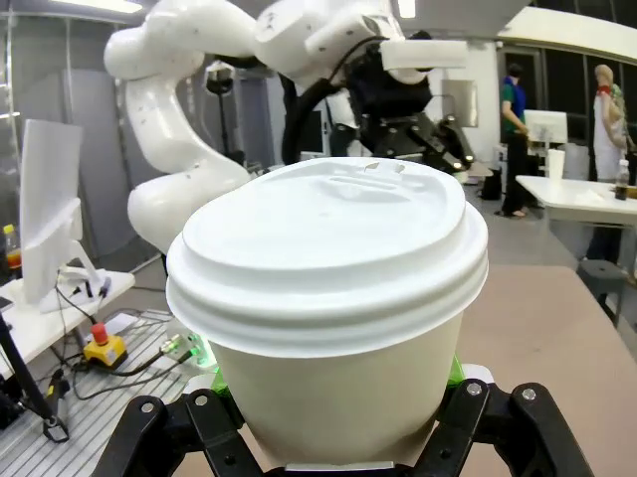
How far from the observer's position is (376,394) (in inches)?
2.95

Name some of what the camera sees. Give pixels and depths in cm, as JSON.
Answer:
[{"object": "lid", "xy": [326, 253], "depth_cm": 6.8}]

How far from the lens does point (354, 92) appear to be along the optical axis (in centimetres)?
35.4

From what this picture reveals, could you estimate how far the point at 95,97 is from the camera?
107.61 inches

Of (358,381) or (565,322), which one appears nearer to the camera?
(358,381)

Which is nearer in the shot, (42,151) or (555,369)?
(555,369)

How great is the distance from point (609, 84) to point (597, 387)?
9.495 ft

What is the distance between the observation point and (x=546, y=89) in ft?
15.24

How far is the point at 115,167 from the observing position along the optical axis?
3182 mm

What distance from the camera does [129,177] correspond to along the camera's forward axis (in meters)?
3.35

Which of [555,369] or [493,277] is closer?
[555,369]

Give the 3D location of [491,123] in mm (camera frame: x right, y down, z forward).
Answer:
(2787, -1974, 5173)

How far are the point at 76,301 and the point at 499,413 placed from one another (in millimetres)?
973

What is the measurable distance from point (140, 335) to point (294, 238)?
916 millimetres

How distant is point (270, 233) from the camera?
0.261 ft

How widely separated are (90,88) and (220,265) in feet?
11.88

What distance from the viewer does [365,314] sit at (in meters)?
0.06

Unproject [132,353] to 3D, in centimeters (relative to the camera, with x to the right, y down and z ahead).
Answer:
(-44.2, 25.7, 76.2)
